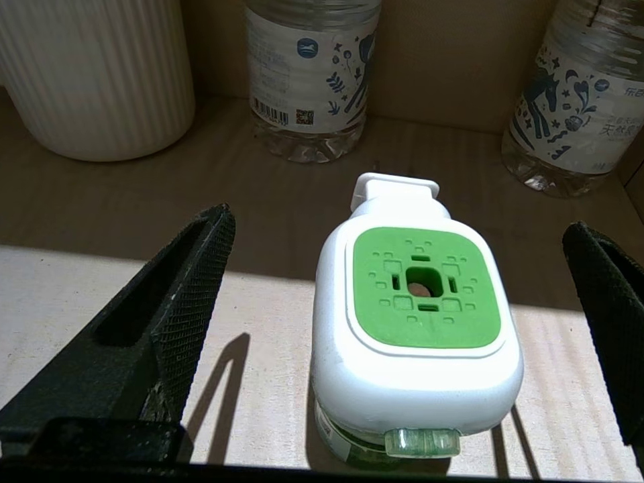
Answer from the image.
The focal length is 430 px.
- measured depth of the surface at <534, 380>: 18cm
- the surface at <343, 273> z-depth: 11cm
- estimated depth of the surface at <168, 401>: 8cm
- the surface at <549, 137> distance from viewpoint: 24cm
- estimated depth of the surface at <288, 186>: 26cm
